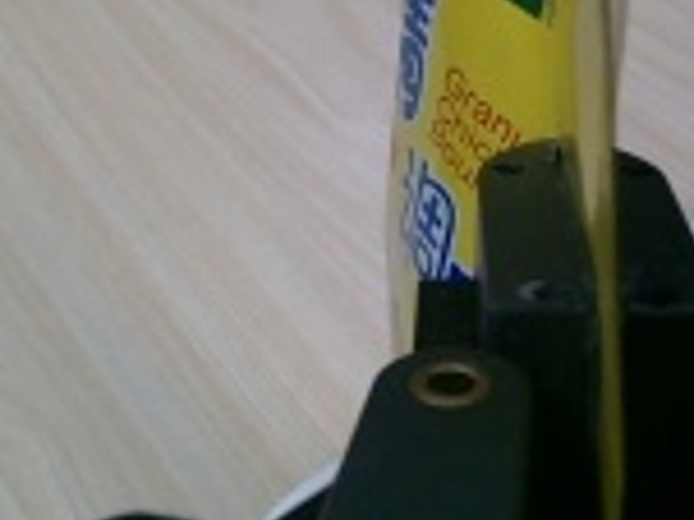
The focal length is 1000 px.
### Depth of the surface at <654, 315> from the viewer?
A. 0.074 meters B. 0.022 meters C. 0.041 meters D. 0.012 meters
A

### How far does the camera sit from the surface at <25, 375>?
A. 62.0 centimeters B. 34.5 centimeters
B

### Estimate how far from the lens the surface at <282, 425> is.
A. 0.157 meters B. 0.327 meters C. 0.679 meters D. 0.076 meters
B

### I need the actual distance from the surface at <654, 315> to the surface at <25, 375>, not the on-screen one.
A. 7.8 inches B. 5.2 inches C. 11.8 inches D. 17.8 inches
C

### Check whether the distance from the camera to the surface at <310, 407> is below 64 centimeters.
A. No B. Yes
B

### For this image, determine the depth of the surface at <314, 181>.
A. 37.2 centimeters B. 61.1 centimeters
A

